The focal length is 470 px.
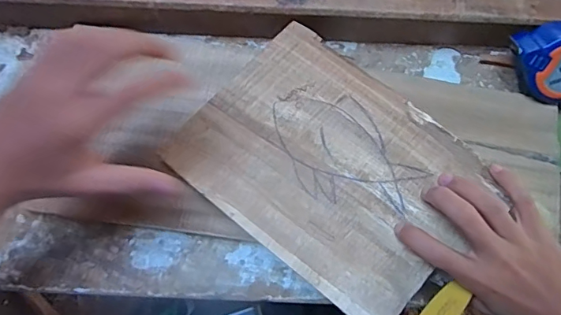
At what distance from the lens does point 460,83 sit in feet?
1.371

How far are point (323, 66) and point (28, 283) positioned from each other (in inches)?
11.67

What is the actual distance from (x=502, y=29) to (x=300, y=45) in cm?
18.4

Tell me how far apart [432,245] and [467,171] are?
0.244 ft

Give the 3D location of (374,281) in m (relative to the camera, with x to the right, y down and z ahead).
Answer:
(0.066, 0.087, 0.325)

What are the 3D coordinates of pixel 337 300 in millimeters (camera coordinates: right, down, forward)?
(40, 100, 324)

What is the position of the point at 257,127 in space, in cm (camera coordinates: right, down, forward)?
(-1.8, -2.3, 37.3)

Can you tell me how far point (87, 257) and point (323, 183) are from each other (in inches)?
8.13

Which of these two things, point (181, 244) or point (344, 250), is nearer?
point (344, 250)

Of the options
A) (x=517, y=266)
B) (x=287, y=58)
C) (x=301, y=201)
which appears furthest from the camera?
(x=287, y=58)

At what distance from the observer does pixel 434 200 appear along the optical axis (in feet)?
1.046

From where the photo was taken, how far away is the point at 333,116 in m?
0.370

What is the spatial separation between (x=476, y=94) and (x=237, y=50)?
0.218m

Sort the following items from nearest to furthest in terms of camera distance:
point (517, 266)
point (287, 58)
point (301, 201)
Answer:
point (517, 266) < point (301, 201) < point (287, 58)

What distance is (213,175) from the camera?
36.3cm

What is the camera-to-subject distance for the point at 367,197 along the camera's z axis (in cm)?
34.6

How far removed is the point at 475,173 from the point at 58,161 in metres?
0.282

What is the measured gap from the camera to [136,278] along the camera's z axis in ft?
1.277

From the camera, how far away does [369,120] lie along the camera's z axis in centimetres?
36.5

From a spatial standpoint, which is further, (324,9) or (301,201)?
(324,9)

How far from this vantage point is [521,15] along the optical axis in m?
0.386

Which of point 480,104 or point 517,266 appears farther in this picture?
point 480,104

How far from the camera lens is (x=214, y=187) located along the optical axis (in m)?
0.360
